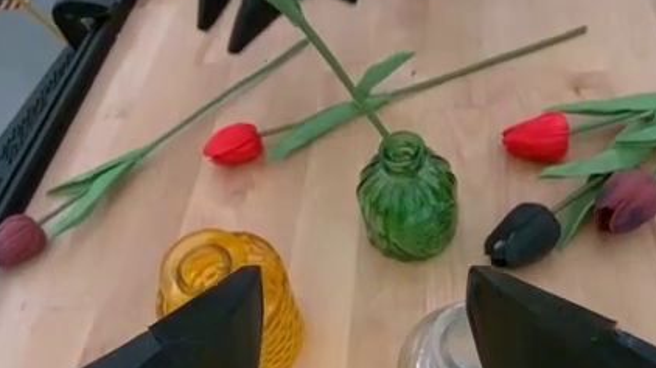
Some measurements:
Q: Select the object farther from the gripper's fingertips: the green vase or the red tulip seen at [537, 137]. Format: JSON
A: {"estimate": "red tulip"}
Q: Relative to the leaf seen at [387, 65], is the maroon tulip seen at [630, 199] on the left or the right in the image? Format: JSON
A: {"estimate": "right"}
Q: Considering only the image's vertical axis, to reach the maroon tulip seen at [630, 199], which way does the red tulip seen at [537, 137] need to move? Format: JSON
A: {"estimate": "down"}
